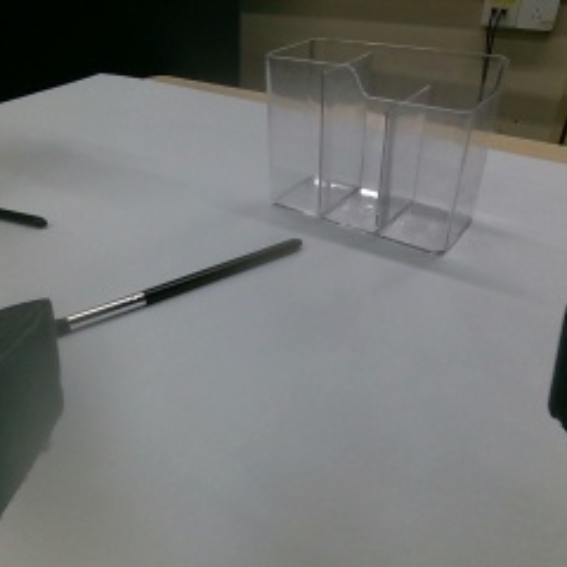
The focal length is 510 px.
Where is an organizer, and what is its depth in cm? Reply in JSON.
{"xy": [379, 109], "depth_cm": 27.9}
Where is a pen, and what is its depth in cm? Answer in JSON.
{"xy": [185, 284], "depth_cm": 28.3}
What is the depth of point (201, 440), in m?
0.203
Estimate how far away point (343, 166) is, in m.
0.311
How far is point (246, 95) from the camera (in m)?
0.662
